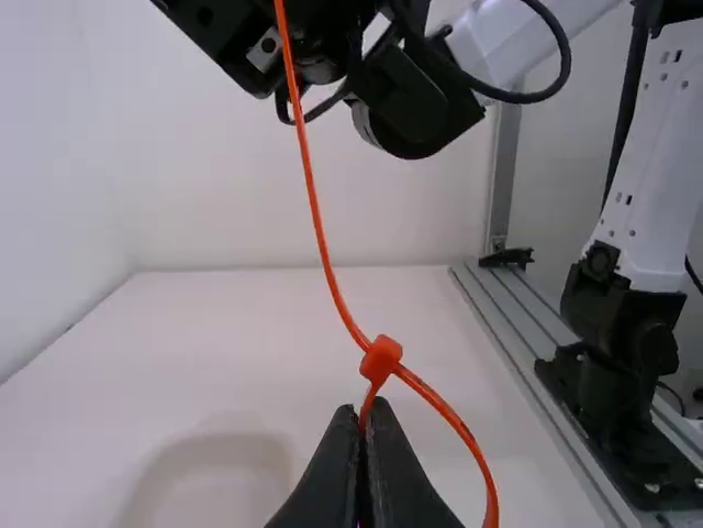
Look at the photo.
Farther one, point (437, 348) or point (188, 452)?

point (437, 348)

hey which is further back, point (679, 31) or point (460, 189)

point (460, 189)

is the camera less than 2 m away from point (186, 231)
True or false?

true

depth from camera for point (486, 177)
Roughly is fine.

0.88 m

